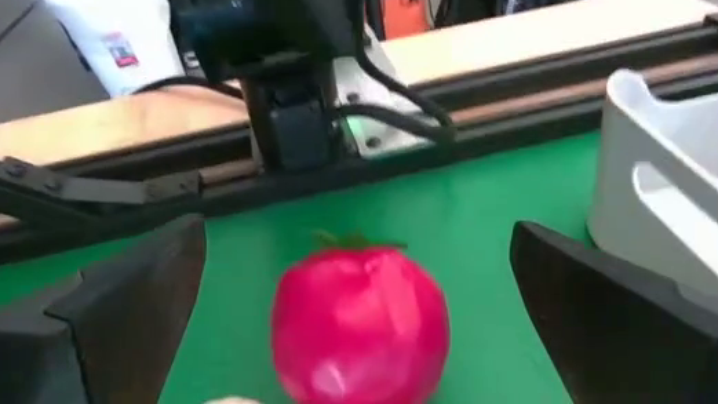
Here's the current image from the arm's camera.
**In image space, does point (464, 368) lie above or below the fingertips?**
below

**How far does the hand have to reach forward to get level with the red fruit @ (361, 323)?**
0.020 meters

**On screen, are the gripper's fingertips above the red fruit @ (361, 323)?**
yes

